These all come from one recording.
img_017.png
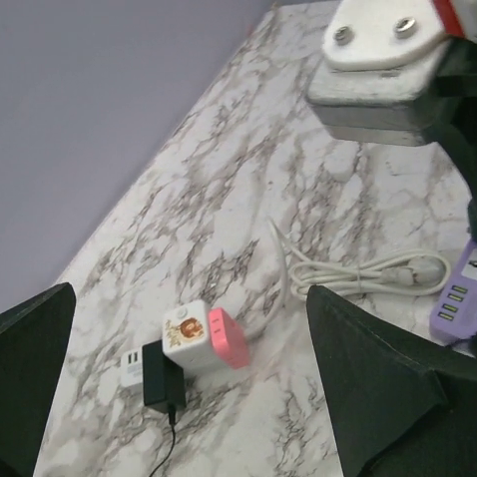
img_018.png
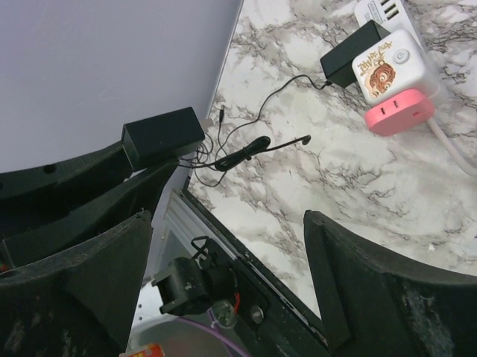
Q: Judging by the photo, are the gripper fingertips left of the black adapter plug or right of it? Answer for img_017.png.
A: right
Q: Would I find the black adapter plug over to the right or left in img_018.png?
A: right
